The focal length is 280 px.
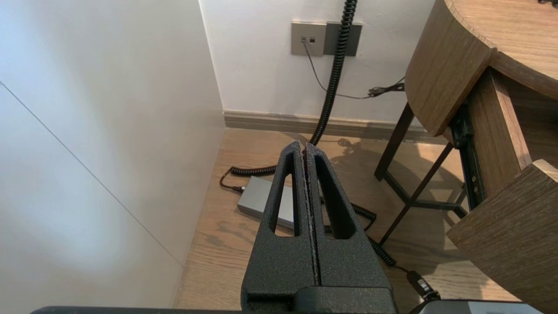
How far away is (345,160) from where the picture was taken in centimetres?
90.7

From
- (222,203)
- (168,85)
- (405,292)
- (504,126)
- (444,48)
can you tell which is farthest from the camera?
(222,203)

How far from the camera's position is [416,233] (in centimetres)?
76.2

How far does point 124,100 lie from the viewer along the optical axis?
1.410 feet

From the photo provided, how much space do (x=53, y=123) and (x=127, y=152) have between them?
0.140 m

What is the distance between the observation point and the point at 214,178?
883 millimetres

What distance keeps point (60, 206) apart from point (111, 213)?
9.8cm

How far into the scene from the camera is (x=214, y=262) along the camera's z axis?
0.729 m

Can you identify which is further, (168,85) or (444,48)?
(168,85)

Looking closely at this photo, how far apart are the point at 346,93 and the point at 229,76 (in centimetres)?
34.9

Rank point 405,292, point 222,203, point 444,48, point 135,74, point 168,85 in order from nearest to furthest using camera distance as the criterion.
point 444,48, point 135,74, point 168,85, point 405,292, point 222,203

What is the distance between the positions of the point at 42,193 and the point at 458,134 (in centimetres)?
50.1

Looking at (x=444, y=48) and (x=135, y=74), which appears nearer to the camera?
(x=444, y=48)

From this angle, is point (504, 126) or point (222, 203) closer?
point (504, 126)

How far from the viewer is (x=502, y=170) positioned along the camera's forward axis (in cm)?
28.5

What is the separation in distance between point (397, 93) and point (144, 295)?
0.794m

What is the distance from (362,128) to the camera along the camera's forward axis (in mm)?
929

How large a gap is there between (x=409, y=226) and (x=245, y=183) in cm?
48.2

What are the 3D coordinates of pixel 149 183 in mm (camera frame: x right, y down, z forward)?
(-240, 41, 523)

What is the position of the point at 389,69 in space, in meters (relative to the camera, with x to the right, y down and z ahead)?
(0.294, -0.244, 0.750)

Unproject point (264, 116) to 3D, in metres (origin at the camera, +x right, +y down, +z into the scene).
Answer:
(-0.049, -0.149, 0.946)

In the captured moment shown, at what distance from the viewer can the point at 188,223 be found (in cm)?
73.2

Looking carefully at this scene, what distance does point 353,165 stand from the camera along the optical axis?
2.945 ft
